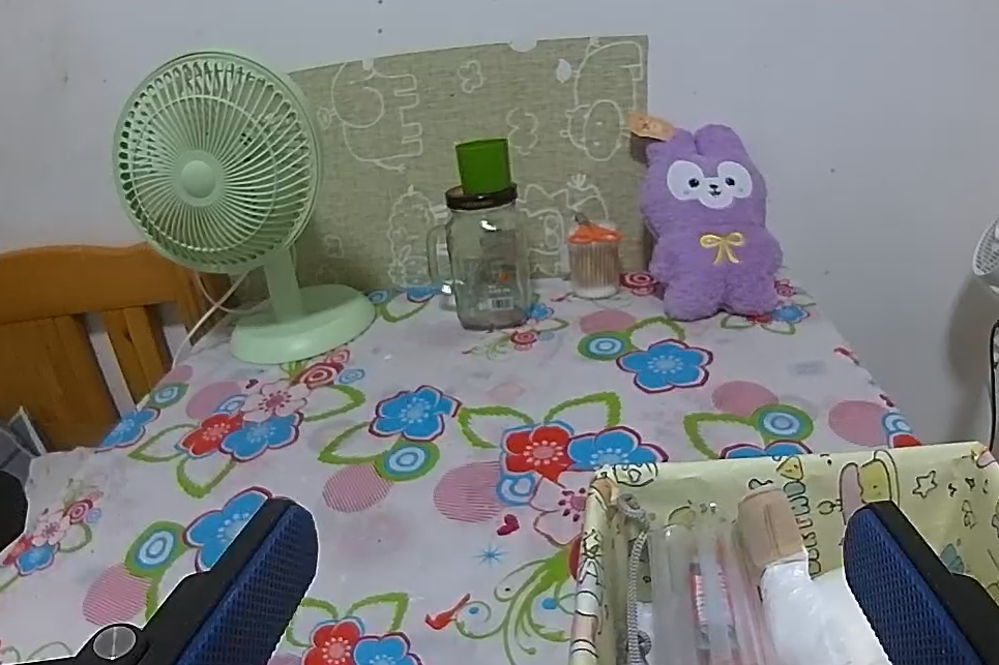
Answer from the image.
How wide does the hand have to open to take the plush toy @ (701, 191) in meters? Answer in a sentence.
The span of the plush toy @ (701, 191) from edge to edge is 0.120 m.
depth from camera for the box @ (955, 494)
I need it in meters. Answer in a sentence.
The box @ (955, 494) lies at roughly 0.272 m from the camera.
